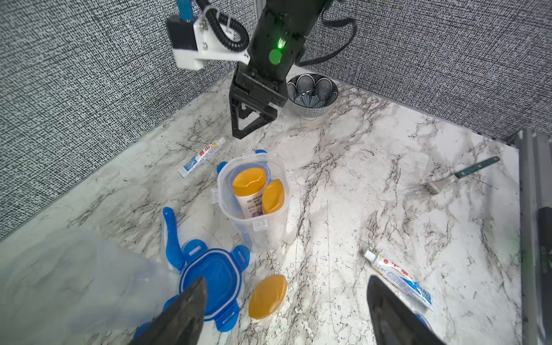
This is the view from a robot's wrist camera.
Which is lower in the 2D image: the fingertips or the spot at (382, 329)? the spot at (382, 329)
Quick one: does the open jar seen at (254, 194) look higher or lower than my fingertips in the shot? higher
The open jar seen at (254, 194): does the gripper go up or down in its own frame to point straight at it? down
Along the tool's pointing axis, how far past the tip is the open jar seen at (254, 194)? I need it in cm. 13.3 cm
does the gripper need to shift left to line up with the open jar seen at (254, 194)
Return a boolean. true
